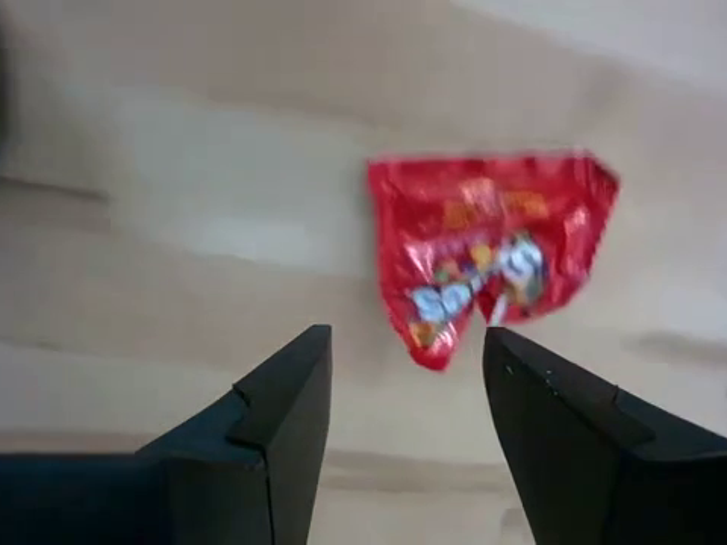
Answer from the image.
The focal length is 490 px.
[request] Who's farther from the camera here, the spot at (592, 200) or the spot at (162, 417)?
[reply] spot at (162, 417)
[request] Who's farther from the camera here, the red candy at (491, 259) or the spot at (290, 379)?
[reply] red candy at (491, 259)
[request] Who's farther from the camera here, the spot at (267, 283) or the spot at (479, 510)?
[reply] spot at (479, 510)
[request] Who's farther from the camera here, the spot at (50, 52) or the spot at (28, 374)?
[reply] spot at (28, 374)
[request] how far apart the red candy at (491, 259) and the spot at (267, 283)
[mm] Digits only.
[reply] 74
